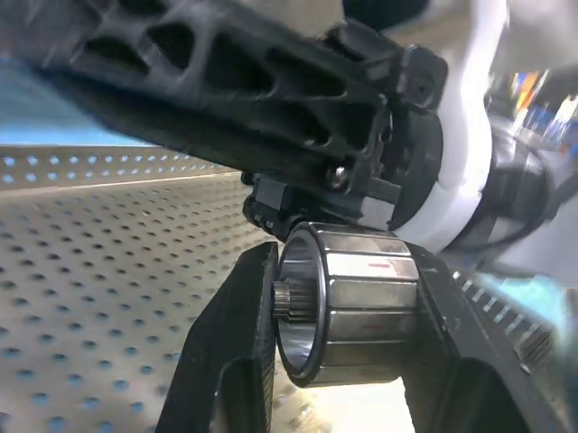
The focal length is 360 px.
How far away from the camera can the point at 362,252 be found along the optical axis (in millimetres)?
73

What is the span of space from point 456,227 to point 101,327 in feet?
0.65

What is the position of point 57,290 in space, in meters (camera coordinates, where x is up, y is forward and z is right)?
(-0.043, 0.214, -0.143)

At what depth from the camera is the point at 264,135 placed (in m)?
0.07

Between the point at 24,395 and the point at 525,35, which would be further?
the point at 24,395

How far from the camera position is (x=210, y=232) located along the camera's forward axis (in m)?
0.34

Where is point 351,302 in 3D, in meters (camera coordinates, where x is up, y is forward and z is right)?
(-0.016, 0.067, 0.012)

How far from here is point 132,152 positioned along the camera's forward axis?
32.9 centimetres

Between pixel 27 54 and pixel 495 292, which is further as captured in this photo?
pixel 495 292

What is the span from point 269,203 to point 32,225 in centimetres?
22.0

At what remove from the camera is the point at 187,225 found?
333mm

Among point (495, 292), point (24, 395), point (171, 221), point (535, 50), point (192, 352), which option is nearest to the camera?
point (192, 352)

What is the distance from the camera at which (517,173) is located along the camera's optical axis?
11.2cm

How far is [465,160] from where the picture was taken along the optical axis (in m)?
0.10

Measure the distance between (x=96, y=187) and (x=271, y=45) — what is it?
0.31m

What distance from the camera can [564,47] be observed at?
96 mm

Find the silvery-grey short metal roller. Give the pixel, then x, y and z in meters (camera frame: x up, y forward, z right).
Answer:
(348, 316), at (-0.018, 0.067, 0.011)

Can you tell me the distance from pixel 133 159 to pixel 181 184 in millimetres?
68
